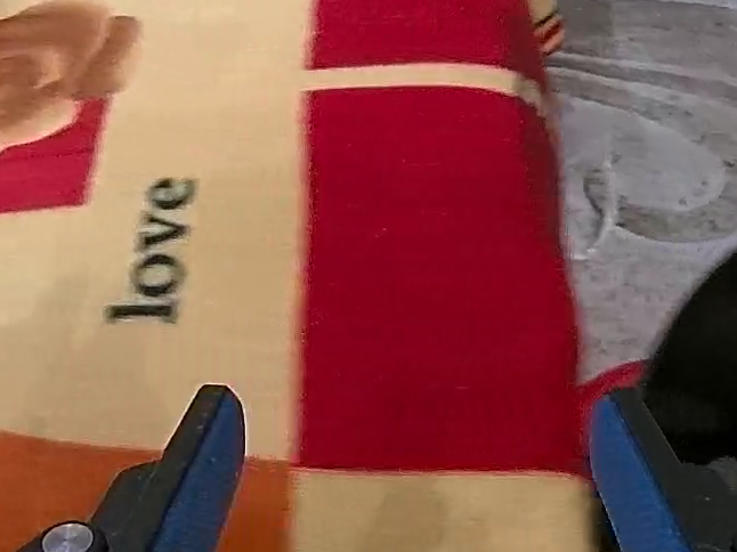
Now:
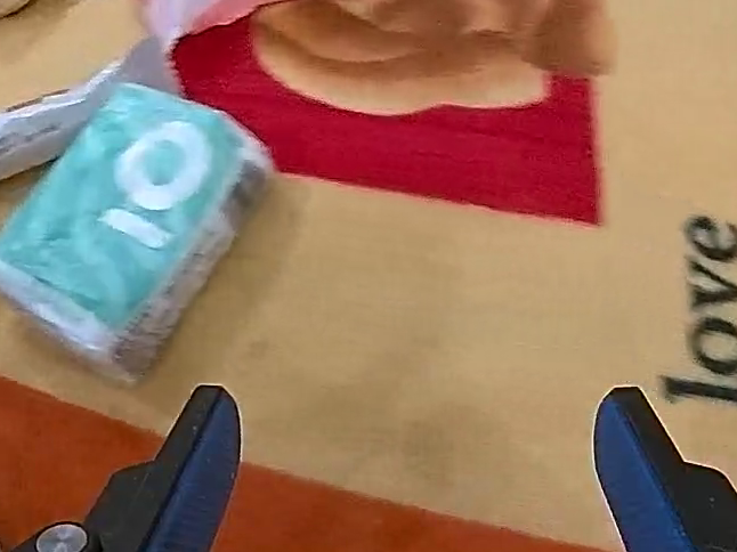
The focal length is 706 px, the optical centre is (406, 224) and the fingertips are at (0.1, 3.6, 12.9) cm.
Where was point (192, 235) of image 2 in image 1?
out of view
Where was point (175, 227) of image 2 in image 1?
out of view
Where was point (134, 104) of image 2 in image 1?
out of view
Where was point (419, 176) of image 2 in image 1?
out of view
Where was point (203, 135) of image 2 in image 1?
out of view
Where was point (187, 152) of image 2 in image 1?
out of view
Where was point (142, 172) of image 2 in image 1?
out of view
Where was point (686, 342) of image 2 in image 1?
[129, 277]
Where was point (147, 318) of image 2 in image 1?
out of view
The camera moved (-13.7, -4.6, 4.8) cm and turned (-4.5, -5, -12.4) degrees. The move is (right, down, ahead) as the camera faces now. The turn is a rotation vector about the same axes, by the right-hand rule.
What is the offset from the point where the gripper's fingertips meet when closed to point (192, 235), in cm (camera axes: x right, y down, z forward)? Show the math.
Match in image 1: out of view, so can't triangulate
Estimated depth ≈ 16.7 cm
Right of the camera = (x − centre x) × depth / focal length = (192 − 406) × 16.7 / 706 = -5.1 cm
Down from the camera = (y − centre y) × depth / focal length = (235 − 224) × 16.7 / 706 = 0.3 cm
From the fingertips = (right, down, depth) − fingertips = (-5.1, 0.3, 16.7) − (0.1, 3.6, 12.9) = (-5.2, -3.3, 3.8) cm
Between the fingers? no
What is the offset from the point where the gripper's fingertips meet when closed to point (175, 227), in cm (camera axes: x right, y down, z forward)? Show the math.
Match in image 1: out of view, so can't triangulate
Estimated depth ≈ 16.6 cm
Right of the camera ≈ -5.7 cm
Down from the camera ≈ 0.1 cm
From the fingertips = (right, down, depth) − fingertips = (-5.7, 0.1, 16.6) − (0.1, 3.6, 12.9) = (-5.8, -3.5, 3.7) cm
Between the fingers? no
